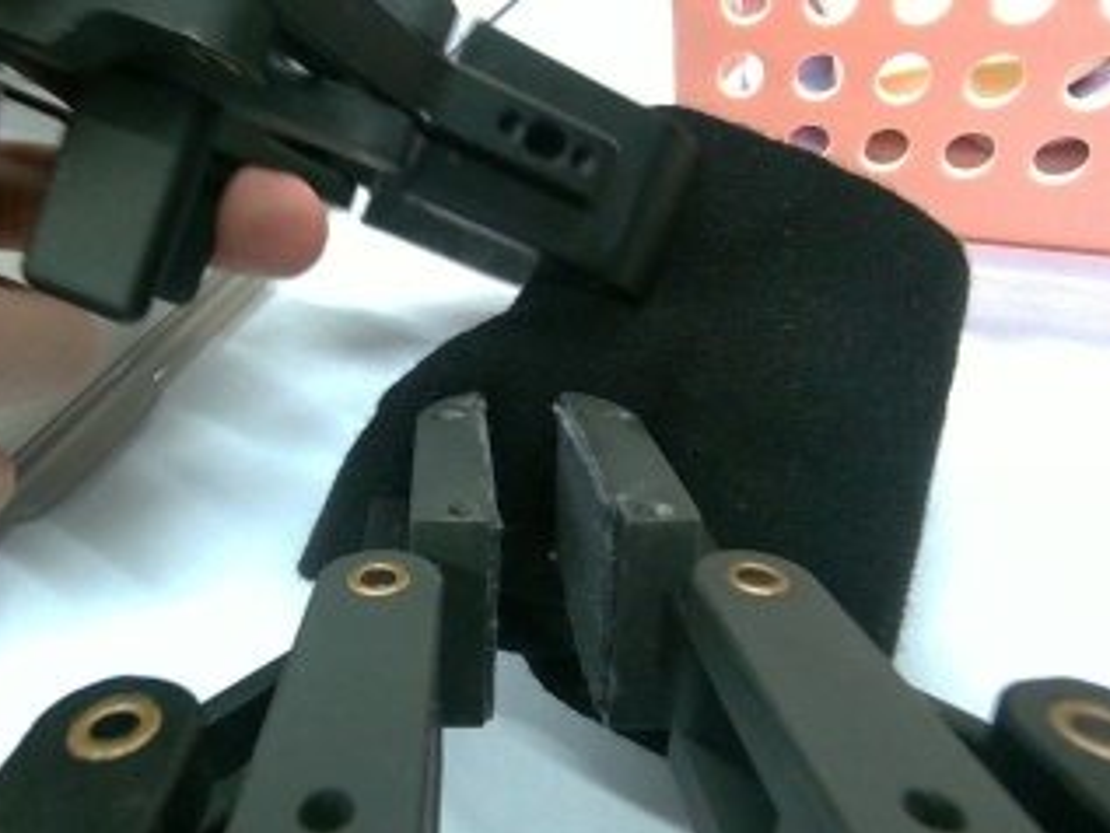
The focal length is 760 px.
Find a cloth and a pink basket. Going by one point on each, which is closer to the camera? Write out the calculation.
Cloth: at (807, 351), depth ≈ 9.5 cm
Pink basket: at (943, 106), depth ≈ 14.4 cm
Compare the depths: 9.5 < 14.4
Answer: cloth
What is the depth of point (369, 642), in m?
0.061
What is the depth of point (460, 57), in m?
0.091
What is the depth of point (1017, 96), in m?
0.138
